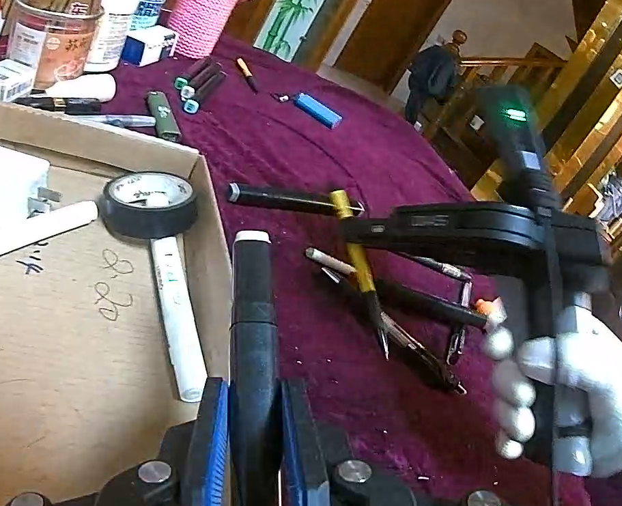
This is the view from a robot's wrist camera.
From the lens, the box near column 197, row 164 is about 0.28 metres away.
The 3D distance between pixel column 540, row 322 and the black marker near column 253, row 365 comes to 0.16 metres.
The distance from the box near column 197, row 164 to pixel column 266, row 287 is 0.17 metres.
